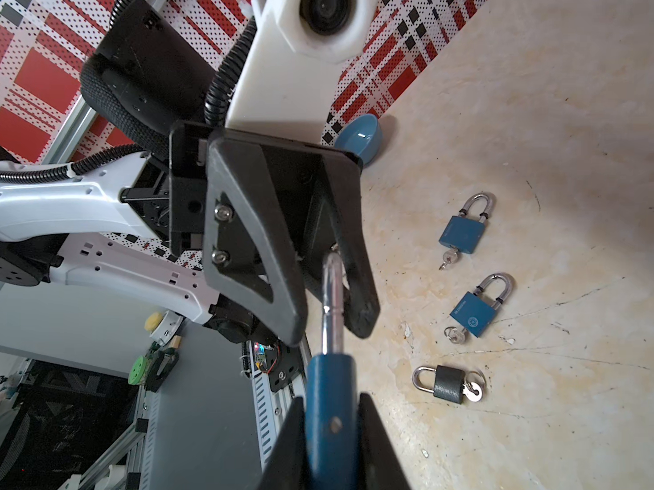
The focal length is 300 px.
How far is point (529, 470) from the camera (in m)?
0.26
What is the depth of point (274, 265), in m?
0.10
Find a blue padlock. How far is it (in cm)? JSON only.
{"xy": [330, 447], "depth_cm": 6.8}
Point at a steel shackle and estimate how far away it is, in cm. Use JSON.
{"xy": [332, 285], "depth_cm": 9.0}
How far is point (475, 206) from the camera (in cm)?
40.5
